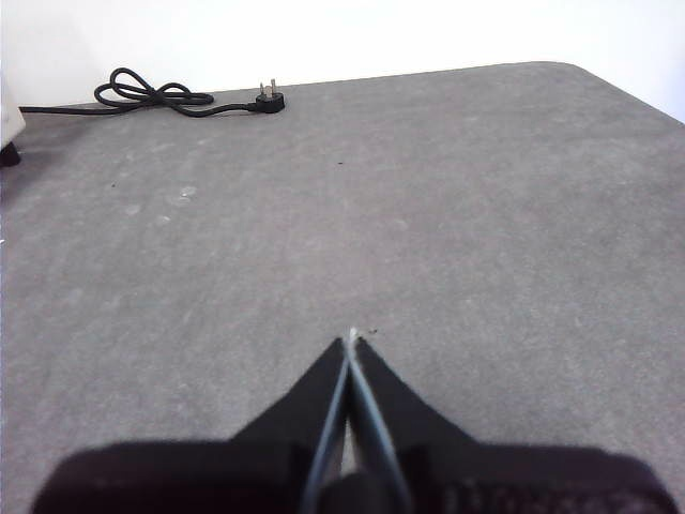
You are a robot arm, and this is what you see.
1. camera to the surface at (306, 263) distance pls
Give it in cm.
35.4
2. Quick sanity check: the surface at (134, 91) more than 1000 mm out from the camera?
No.
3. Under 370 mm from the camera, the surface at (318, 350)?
Yes.
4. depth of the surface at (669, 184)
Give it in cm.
41.6
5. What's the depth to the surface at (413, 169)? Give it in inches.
18.4
